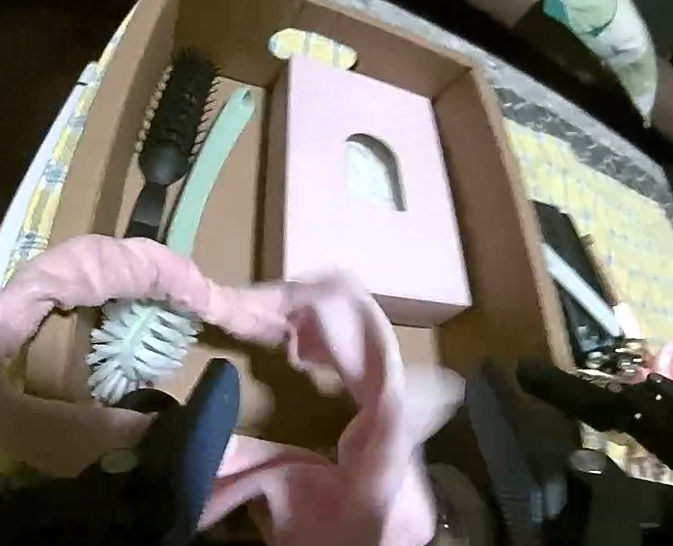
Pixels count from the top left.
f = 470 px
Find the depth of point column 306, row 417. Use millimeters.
Roughly 238 millimeters.
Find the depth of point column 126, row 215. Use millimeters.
Roughly 240 millimeters.
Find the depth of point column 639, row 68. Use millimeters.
Roughly 915 millimeters.
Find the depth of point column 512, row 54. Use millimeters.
Roughly 983 millimeters.
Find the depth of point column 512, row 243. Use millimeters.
Roughly 258 millimeters.
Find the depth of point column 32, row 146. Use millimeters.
Roughly 634 millimeters.
